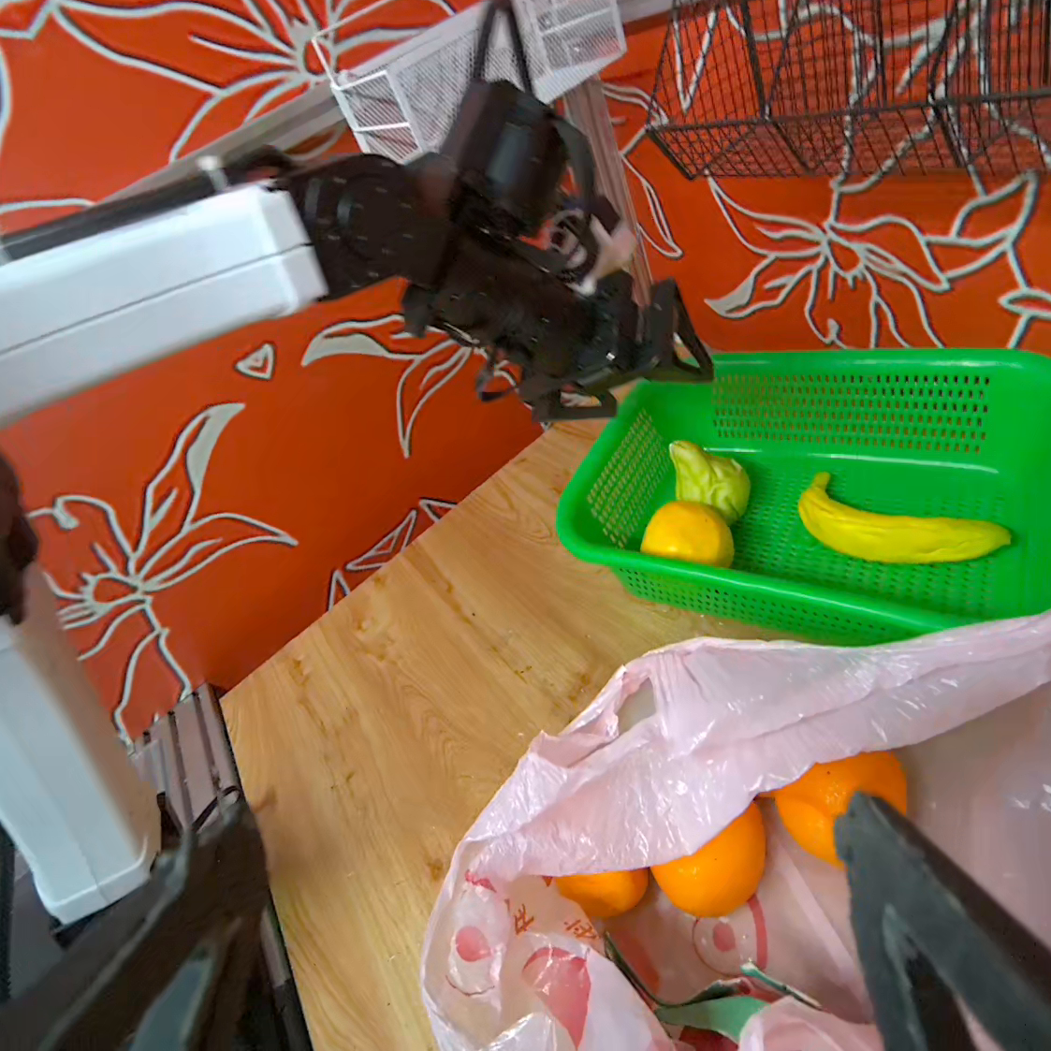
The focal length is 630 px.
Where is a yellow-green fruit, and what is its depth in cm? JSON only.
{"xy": [710, 479], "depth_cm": 56.5}
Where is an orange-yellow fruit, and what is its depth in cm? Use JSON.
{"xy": [710, 881], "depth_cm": 35.4}
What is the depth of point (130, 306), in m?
0.281
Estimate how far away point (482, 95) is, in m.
0.344
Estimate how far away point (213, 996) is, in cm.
8.1
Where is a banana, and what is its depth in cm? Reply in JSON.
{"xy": [879, 538], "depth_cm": 49.6}
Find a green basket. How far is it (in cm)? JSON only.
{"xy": [941, 432], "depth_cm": 54.8}
